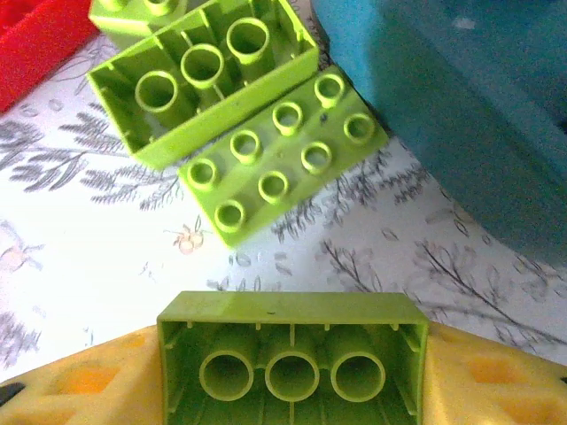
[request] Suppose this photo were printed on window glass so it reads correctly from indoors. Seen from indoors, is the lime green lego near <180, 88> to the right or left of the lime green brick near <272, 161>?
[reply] left
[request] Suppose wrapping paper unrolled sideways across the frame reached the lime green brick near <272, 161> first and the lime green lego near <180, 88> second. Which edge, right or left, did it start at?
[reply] right
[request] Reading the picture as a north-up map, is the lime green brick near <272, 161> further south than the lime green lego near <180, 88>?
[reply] yes
